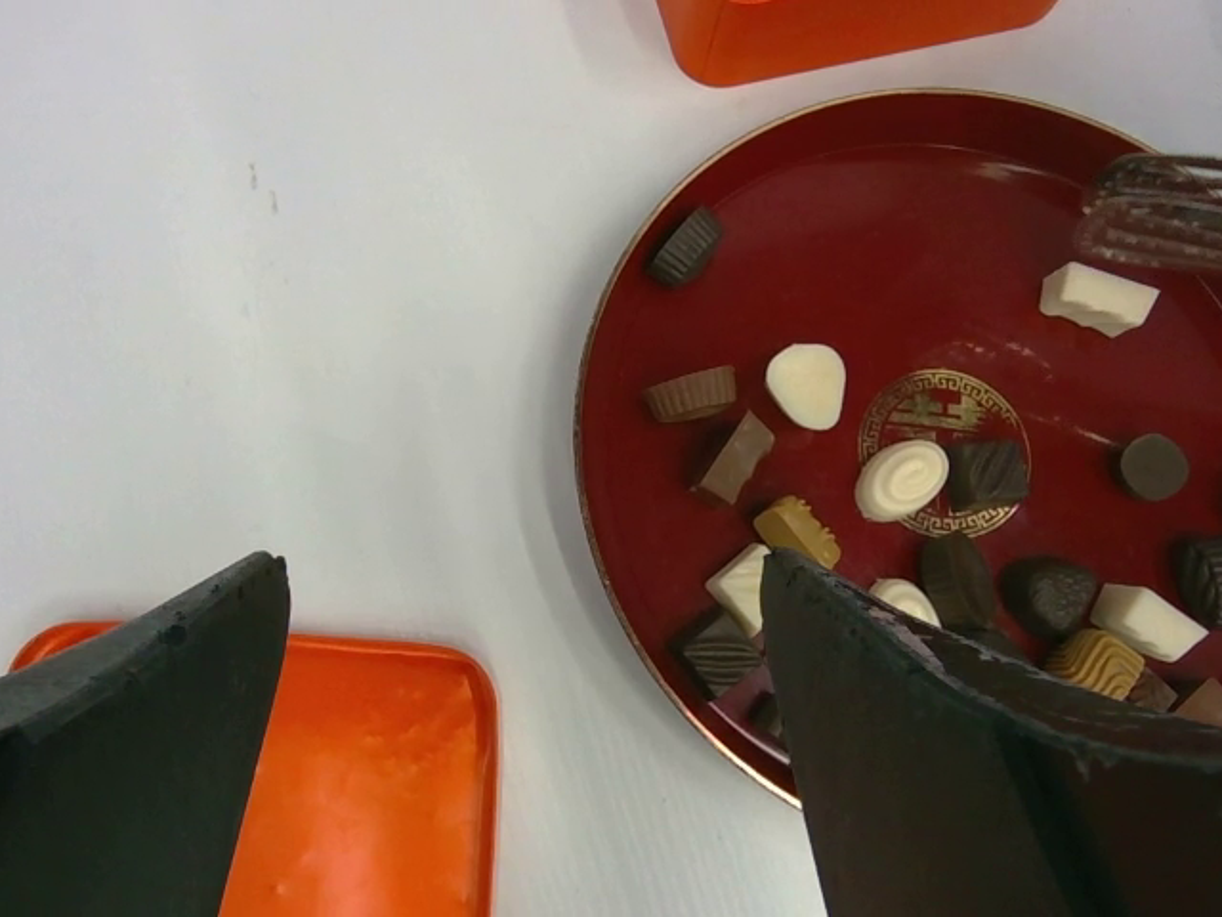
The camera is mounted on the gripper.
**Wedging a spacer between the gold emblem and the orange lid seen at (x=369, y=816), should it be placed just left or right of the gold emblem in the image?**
left

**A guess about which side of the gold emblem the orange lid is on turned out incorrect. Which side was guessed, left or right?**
right

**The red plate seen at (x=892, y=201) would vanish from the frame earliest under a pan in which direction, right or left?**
left

